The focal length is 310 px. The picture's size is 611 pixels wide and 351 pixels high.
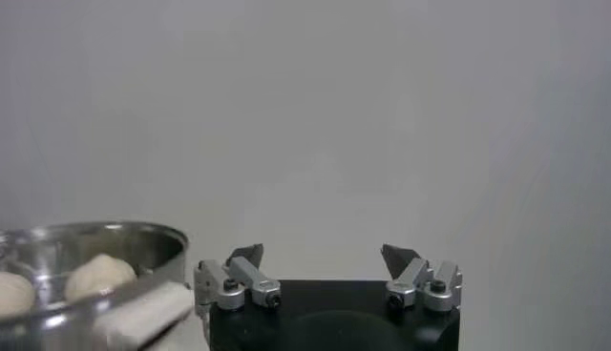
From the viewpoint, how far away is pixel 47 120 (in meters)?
0.755

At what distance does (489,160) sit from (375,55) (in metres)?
0.236

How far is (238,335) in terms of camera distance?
0.127 metres

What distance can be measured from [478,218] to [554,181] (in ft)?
0.360

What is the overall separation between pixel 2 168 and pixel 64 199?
0.230 meters

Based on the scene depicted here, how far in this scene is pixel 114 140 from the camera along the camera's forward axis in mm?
693

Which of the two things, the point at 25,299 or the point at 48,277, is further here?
the point at 48,277

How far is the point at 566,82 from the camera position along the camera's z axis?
0.418 m

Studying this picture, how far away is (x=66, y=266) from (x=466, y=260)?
606mm

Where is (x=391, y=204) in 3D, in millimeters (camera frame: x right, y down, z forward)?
(135, 45, 509)

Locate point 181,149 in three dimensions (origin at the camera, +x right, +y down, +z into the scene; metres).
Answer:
(-0.259, -0.056, 0.635)

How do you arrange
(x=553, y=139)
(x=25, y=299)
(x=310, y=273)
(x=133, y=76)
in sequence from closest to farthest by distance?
(x=25, y=299), (x=553, y=139), (x=310, y=273), (x=133, y=76)

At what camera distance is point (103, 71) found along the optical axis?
68.1 cm

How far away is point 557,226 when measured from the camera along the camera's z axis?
0.438 m

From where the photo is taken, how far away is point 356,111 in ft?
1.687

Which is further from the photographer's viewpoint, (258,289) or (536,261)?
(536,261)

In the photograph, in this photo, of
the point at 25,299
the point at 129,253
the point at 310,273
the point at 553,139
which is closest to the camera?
the point at 25,299

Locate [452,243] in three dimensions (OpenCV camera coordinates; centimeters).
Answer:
(22.4, 10.4, 48.5)

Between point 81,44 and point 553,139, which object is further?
point 81,44

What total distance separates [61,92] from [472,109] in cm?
87.5

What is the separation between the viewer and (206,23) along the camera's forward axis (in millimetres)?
595

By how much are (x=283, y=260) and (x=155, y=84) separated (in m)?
0.445

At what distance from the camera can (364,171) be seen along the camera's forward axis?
1.701 feet
